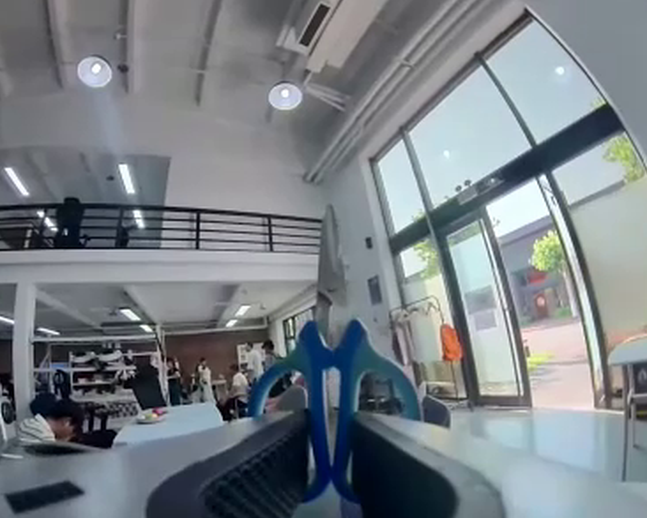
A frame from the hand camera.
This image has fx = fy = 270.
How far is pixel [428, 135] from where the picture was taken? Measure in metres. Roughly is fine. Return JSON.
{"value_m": 3.81}
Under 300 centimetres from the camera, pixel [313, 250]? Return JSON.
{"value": false}
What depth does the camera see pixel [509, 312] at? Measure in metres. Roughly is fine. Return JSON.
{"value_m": 2.61}
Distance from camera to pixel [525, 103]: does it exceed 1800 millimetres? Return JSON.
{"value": true}
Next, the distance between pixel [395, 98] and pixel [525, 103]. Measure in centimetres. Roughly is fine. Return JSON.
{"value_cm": 210}
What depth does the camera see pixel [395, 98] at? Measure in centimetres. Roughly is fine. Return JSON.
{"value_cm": 398}
